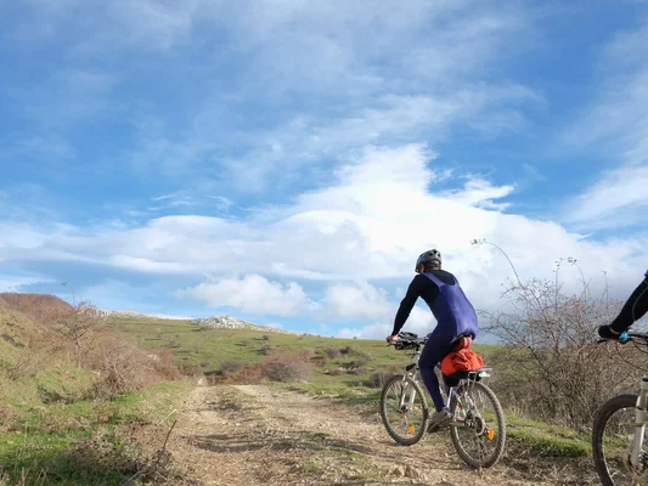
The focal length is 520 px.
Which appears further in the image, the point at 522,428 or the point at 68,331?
the point at 68,331

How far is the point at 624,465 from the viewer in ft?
14.4

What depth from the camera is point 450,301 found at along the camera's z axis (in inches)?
250

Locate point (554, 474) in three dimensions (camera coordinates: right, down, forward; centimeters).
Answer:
(244, 245, 545)

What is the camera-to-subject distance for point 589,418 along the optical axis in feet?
33.4

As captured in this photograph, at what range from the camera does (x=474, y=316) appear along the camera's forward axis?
21.3 ft

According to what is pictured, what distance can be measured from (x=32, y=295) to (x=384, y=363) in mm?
36165

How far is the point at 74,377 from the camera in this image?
2017 cm

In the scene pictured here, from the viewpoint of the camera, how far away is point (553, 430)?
292 inches

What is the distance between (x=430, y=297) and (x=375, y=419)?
4.35m

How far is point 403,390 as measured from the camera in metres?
7.73

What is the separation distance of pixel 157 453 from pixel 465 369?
12.0ft

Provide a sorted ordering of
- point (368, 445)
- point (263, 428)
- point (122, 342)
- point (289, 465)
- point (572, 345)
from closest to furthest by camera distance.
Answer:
point (289, 465), point (368, 445), point (263, 428), point (572, 345), point (122, 342)

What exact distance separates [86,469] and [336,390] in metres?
10.3

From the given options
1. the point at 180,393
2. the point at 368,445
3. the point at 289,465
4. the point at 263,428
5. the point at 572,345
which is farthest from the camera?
the point at 180,393

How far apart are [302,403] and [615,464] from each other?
989cm

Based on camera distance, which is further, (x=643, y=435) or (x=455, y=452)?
(x=455, y=452)

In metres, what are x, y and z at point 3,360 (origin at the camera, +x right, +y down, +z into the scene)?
(-10.71, 3.92, 17.55)

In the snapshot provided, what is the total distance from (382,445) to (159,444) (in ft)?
9.99

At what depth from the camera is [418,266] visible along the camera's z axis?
708cm

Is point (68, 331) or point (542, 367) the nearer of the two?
point (542, 367)

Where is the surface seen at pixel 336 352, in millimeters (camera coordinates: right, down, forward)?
(1582, 14204, 67042)

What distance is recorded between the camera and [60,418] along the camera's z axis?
10.1 metres
